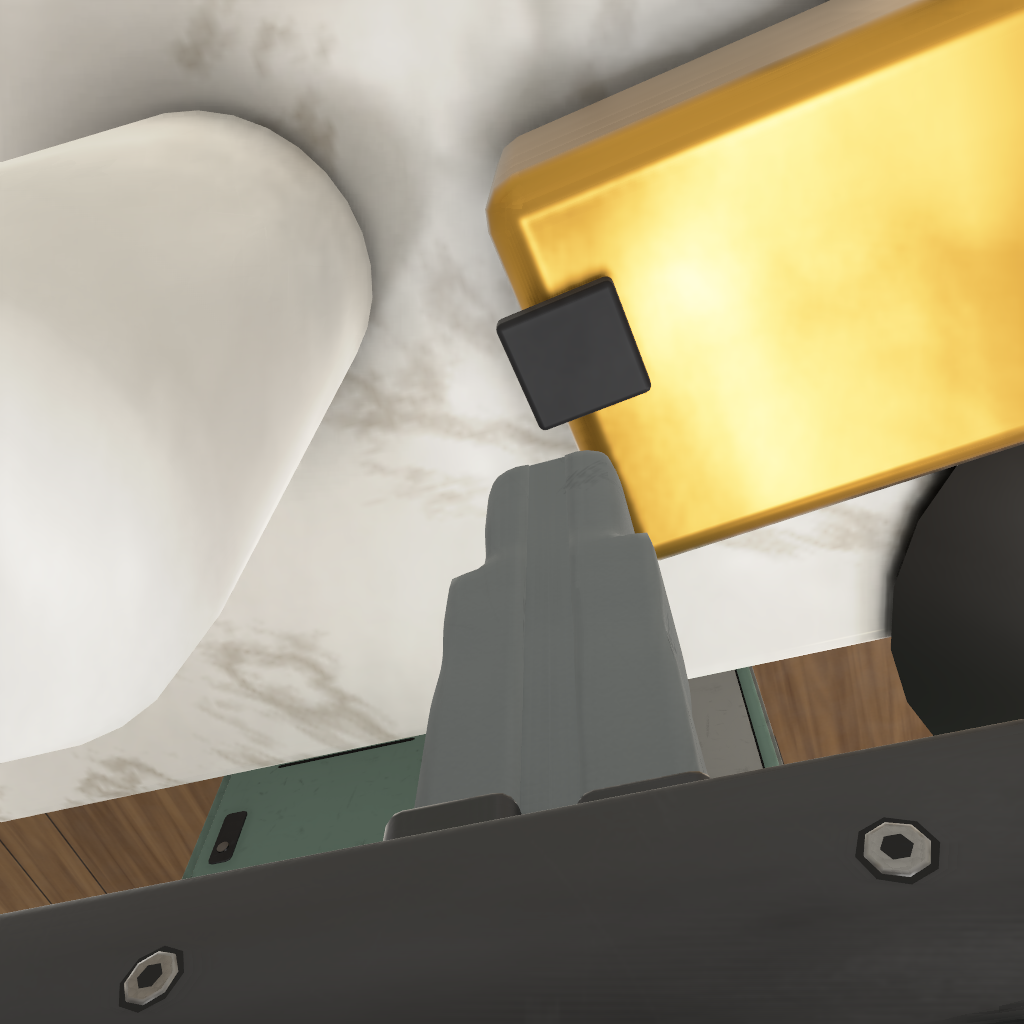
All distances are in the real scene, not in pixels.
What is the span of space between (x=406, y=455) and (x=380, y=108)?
0.14 m

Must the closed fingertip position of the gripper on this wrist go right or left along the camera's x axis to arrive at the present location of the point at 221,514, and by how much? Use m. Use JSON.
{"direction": "left", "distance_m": 0.068}

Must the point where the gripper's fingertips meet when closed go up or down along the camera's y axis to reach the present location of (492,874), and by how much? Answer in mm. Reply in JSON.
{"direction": "down", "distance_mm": 25}

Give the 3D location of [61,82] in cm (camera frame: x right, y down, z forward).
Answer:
(-15.8, -15.0, 32.0)

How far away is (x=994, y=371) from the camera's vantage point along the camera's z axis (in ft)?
0.85

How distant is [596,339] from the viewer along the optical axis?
248 mm

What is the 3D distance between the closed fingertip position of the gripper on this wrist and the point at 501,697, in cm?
5.9

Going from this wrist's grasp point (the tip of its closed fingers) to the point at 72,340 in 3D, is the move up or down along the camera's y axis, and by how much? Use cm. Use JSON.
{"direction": "up", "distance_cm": 3.0}

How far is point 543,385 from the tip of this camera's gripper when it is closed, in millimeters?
109

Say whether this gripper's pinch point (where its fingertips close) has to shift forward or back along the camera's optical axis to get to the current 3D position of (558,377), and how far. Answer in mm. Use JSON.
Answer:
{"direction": "forward", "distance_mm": 102}

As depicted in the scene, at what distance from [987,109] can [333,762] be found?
0.83 meters

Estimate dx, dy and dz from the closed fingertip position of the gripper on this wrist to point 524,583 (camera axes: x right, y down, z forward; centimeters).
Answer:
(-0.7, 0.9, -3.6)

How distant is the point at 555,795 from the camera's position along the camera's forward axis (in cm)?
8.5

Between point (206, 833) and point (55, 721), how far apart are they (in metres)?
0.79

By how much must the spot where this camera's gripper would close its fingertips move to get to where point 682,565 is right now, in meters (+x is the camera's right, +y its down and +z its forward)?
(0.068, 0.024, 0.258)

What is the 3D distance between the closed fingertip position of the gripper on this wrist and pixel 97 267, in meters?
0.10

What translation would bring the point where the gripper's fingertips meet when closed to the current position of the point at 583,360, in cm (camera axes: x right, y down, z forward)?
(1.1, -4.1, 9.9)

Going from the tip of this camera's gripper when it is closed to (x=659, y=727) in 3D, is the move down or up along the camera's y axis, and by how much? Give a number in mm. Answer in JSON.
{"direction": "down", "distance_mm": 21}

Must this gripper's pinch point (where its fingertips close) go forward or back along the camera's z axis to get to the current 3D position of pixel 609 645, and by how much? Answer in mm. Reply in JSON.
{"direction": "back", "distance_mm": 52}

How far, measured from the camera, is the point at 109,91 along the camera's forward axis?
0.32 m
